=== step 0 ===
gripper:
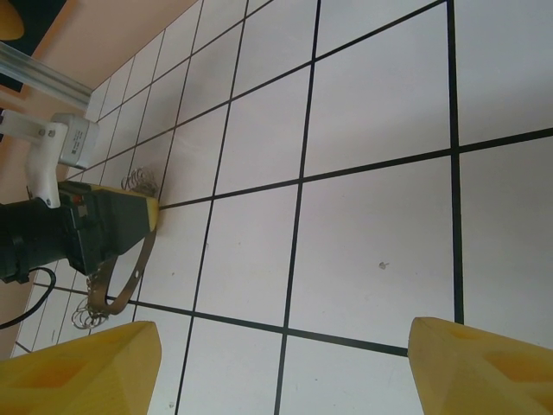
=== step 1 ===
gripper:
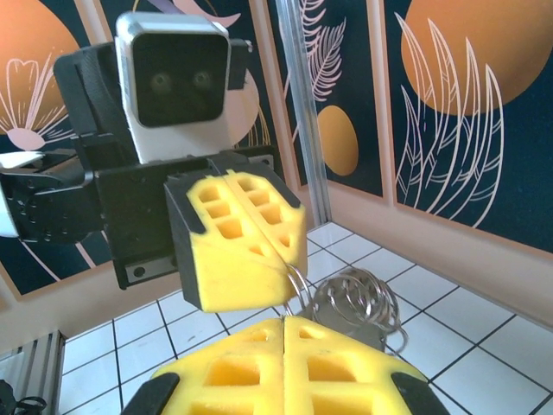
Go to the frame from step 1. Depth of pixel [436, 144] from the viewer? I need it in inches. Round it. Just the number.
24
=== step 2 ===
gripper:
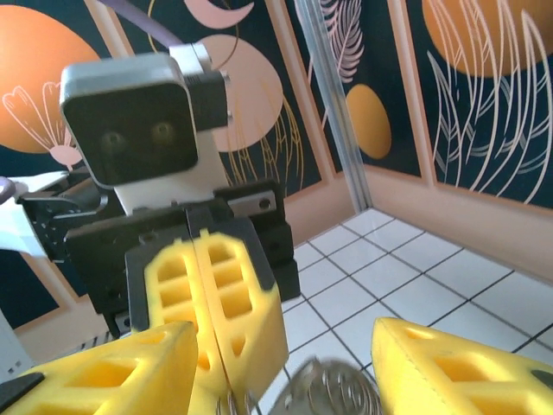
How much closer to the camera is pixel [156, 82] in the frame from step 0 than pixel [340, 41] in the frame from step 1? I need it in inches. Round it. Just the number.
9
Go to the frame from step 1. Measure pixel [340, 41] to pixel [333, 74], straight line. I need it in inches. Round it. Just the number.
3
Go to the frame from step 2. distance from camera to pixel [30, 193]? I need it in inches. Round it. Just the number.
10
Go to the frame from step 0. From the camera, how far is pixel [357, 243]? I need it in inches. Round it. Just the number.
8
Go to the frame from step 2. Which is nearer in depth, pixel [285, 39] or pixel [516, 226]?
pixel [516, 226]
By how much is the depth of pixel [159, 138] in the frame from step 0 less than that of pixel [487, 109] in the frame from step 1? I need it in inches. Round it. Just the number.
3
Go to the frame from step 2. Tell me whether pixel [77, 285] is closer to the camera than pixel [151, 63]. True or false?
false
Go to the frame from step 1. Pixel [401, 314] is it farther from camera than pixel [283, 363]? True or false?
true
